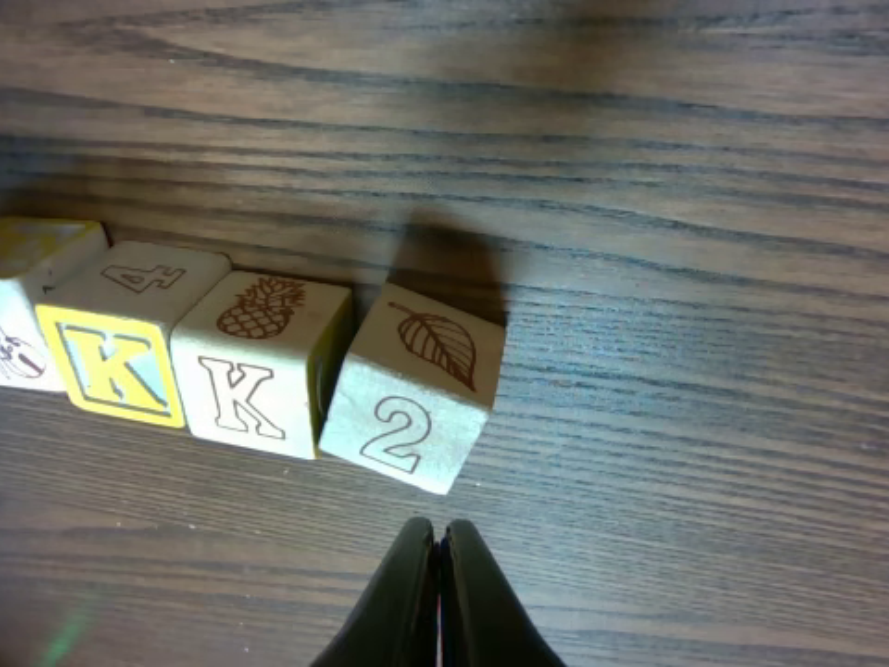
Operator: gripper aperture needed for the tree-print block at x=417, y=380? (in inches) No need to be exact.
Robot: I'd say 1 in.
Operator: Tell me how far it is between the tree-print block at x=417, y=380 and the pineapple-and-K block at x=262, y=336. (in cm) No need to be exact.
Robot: Looks like 3 cm.
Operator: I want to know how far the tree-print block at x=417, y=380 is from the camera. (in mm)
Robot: About 115 mm.
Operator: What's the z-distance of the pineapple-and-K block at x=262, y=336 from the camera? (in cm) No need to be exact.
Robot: 12 cm from the camera.
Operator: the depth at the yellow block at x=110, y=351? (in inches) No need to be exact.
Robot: About 5 in from the camera.
